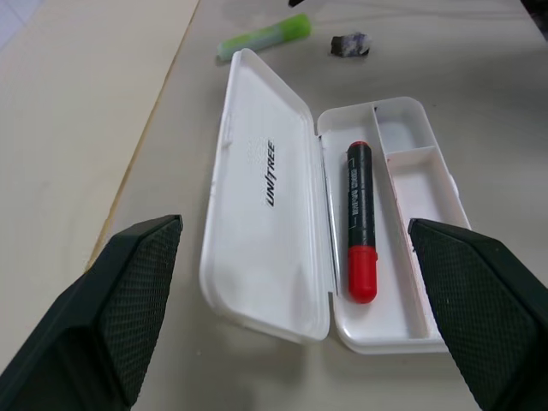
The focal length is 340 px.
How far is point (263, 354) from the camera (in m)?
0.20
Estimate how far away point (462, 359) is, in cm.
7.5
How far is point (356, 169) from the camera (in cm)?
24.0
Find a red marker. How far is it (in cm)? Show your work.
Pixel: (361, 222)
Edge pixels: (348, 222), (374, 222)
Span in pixels = 374 - 348 = 26 px
Physical span: about 1.6 cm
Distance = focal length * physical span / span in pixels = 340 * 1.6 / 26 = 20.9 cm
